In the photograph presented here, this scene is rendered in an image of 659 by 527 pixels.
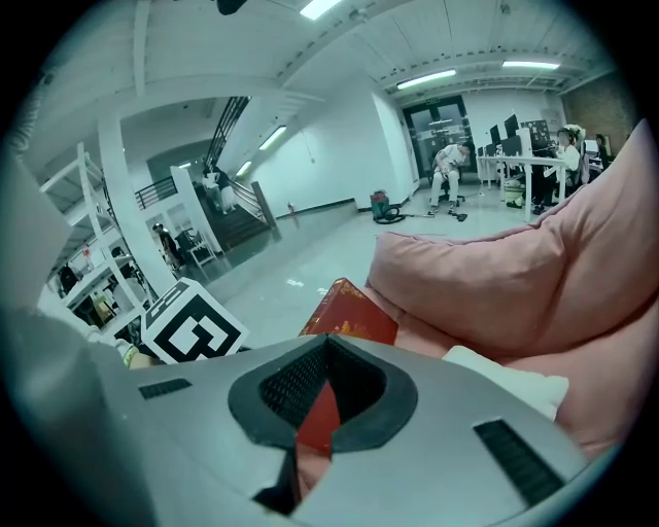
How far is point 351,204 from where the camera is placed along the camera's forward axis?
3.369 metres

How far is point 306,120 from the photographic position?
2.873 meters

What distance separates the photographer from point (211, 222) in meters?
2.889

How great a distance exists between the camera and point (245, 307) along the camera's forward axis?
139.6cm

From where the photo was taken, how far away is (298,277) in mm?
1633

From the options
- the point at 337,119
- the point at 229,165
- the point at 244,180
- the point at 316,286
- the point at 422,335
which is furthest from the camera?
the point at 244,180

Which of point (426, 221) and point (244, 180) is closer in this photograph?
point (426, 221)

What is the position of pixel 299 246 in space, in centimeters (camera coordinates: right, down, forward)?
(-49.2, -21.8, 238.9)

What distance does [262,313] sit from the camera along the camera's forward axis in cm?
125.1

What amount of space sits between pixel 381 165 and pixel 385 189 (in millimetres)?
485

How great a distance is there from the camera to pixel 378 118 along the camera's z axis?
7.026 ft

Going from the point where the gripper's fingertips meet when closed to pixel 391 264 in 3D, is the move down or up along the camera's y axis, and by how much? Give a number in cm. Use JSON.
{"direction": "up", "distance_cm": 4.5}

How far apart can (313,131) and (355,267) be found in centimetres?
342.2

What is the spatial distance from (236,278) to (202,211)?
2.177 meters

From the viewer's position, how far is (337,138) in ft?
9.069

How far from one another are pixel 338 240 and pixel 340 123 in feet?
8.203

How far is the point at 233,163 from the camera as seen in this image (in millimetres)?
4089

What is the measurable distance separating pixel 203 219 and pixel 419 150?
5.918m

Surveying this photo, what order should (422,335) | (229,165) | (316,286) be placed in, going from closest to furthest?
(422,335)
(316,286)
(229,165)

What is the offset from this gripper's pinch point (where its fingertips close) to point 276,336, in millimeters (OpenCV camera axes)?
(-368, 473, 876)

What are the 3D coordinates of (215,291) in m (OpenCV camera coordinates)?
(-1.302, 0.357, 1.510)

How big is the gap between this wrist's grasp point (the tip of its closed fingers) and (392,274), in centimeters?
27.2

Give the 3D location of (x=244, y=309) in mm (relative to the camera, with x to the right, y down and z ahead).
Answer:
(-839, 478, 1366)

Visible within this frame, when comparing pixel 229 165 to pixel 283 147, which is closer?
pixel 283 147

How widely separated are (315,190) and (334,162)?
37.13 inches

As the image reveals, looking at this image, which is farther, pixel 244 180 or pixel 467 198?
pixel 244 180

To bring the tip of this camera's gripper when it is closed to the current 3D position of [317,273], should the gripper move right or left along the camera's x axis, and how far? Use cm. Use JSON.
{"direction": "left", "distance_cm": 12.7}
